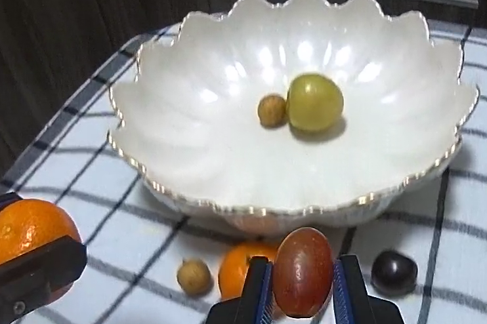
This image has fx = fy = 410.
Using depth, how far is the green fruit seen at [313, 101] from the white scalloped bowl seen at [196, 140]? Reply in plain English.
Approximately 4.2 in.
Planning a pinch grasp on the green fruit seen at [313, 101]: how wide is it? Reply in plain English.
It measures about 1.7 in.
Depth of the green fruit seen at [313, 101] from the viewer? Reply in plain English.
Somewhere near 12.1 in.
